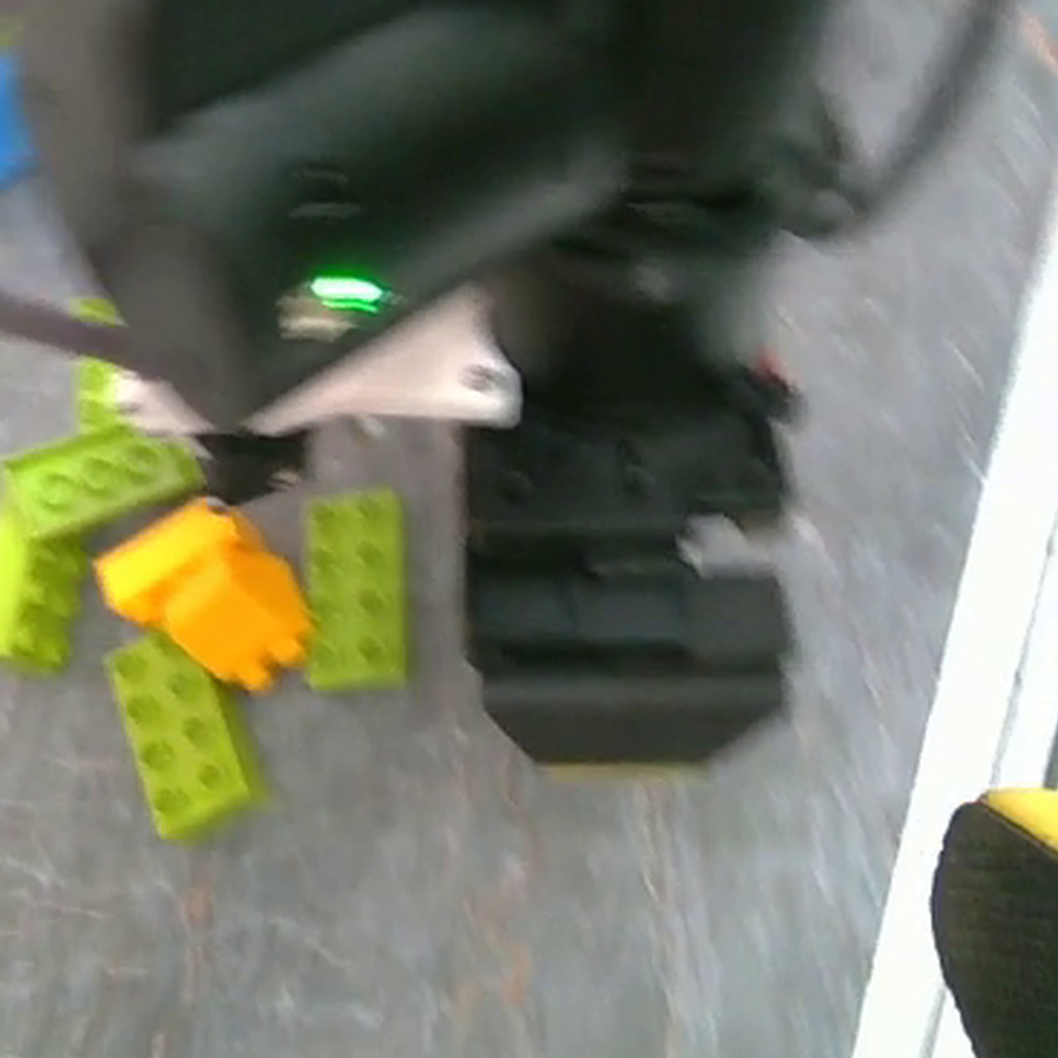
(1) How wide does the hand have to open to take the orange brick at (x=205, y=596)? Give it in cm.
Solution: Approximately 4.4 centimeters
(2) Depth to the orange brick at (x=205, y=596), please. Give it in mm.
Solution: Approximately 353 millimeters
